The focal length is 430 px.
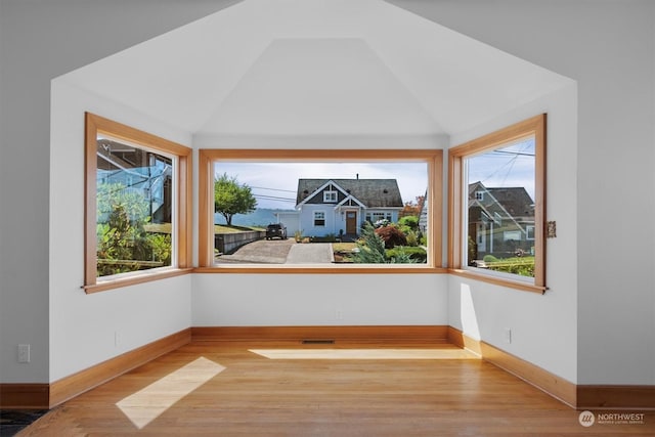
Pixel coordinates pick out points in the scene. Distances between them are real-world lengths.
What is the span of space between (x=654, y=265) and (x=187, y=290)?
13.9ft

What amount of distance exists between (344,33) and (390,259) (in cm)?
257

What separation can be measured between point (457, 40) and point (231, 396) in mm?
3141

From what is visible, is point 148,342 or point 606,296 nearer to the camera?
point 606,296

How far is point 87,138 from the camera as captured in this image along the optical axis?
3.28 m

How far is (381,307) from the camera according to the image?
4828 millimetres

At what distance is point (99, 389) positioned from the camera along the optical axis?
131 inches

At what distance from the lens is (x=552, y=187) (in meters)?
3.21

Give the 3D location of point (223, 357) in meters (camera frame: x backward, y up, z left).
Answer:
(-4.12, -1.34, 1.00)

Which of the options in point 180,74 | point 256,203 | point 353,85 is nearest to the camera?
point 180,74

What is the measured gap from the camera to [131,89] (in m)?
3.52

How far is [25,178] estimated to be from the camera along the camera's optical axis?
2953 millimetres

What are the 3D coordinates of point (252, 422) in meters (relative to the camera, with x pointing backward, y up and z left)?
(-2.76, -1.32, 0.49)

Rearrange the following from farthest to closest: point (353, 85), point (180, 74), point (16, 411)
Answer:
point (353, 85) > point (180, 74) > point (16, 411)

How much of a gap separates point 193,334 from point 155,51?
3.00 meters

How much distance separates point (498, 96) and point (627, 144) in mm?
1055

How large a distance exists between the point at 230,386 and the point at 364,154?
2.84 m

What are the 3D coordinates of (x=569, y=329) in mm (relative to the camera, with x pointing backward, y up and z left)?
(-2996, -777, -1701)

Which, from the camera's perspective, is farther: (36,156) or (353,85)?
(353,85)

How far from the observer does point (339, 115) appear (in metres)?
4.60

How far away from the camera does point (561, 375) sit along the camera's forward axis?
3090 mm

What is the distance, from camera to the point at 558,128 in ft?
10.3

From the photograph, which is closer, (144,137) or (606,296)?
(606,296)
